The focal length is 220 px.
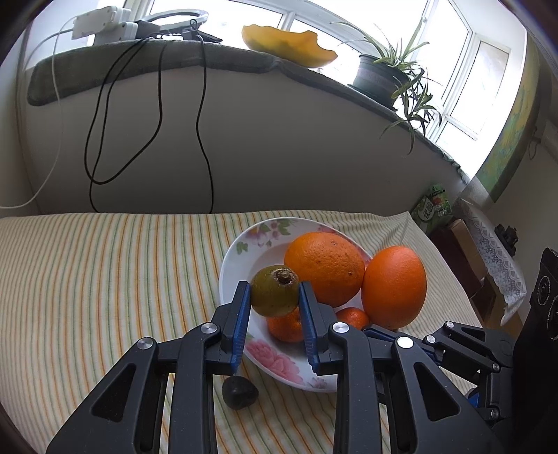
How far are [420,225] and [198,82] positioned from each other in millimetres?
855

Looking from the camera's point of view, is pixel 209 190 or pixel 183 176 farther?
pixel 209 190

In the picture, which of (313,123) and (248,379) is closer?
(248,379)

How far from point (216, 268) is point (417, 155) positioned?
641 millimetres

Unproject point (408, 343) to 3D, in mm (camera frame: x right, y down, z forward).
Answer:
(51, 42, 62)

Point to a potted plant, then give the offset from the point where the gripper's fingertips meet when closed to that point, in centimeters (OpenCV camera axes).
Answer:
(377,79), offset (24.1, -39.6, 23.7)

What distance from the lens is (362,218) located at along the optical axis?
0.342 m

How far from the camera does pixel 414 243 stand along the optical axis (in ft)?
1.158

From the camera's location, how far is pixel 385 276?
156 mm

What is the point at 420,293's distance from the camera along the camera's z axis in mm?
143

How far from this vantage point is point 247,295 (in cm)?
10.7

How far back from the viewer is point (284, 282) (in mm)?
114

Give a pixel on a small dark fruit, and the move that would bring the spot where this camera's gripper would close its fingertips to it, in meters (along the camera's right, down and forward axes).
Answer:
(240, 392), offset (-0.023, 0.071, -0.018)

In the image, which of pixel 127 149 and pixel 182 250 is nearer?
pixel 182 250

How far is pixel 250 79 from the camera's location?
10.32 inches

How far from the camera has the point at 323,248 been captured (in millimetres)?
170

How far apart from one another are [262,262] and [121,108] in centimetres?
29.2

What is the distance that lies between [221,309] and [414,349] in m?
0.084

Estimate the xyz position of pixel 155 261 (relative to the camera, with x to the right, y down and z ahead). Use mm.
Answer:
(-112, 27, 178)
